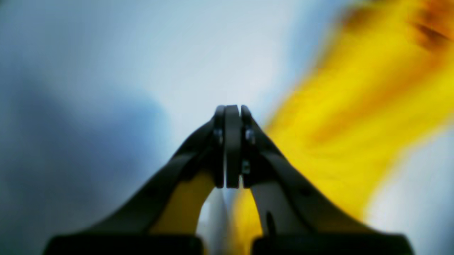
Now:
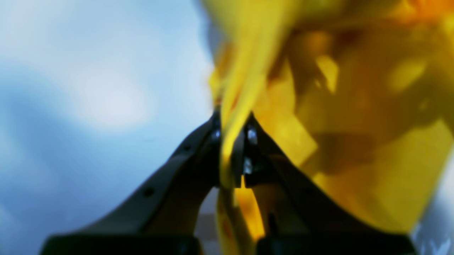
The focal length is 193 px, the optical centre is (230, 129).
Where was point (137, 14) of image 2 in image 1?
[275, 32]
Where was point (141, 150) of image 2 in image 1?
[259, 116]
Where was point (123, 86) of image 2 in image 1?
[256, 73]
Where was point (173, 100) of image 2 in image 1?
[287, 88]
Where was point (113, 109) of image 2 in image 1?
[247, 86]
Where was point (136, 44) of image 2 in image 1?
[270, 49]
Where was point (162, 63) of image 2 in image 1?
[284, 63]
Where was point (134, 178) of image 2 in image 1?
hidden
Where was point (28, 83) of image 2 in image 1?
[196, 59]
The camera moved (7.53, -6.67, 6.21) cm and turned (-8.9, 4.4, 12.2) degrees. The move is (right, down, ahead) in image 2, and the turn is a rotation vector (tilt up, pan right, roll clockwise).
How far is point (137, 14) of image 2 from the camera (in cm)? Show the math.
Match in image 1: (275, 32)
Lens distortion: small
Without the rotation = (275, 32) rotated by (8.9, -4.4, -12.2) degrees = (237, -14)
Disparity in x = 237 - 137 = 100 px
Pixels from centre = 237 - 230 = 7 px
Depth = (focal length * move right - pixels from centre * move ahead) / disparity = (193 * 7.53 - 7 * 6.21) / 100 = (1453.29 - 43.47) / 100 = 1409.82 / 100 = 14.1 cm
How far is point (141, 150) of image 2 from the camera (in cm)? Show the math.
Match in image 1: (259, 116)
Lens distortion: small
Without the rotation = (259, 116) rotated by (8.9, -4.4, -12.2) degrees = (238, 81)
Disparity in x = 238 - 141 = 97 px
Pixels from centre = 238 - 230 = 8 px
Depth = (focal length * move right - pixels from centre * move ahead) / disparity = (193 * 7.53 - 8 * 6.21) / 97 = (1453.29 - 49.68) / 97 = 1403.61 / 97 = 14.5 cm
